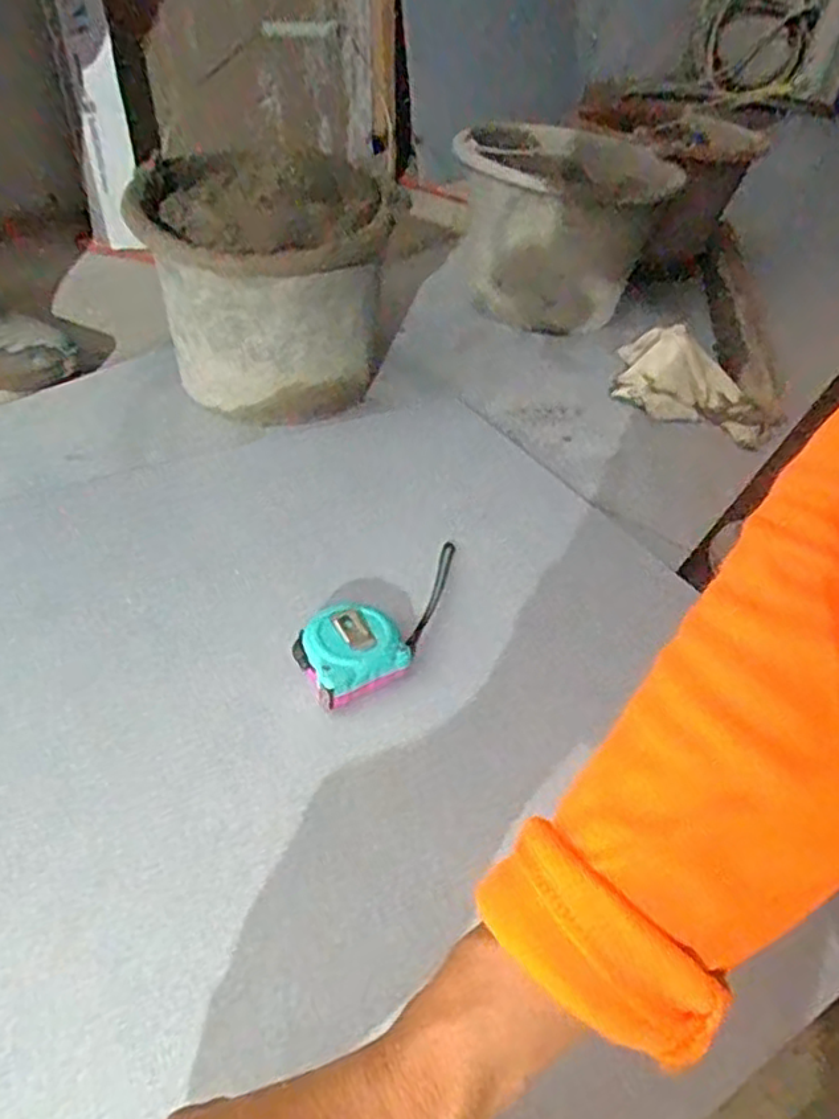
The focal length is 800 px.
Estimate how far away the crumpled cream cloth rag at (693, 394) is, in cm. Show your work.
Edges: (642, 334), (753, 449)
Actual size: about 18.2 cm
Apparent size = sqrt((753 - 642)^2 + (449 - 334)^2) = 160 px
Depth = focal length * actual size / apparent size = 800 * 18.2 / 160 = 91.0 cm
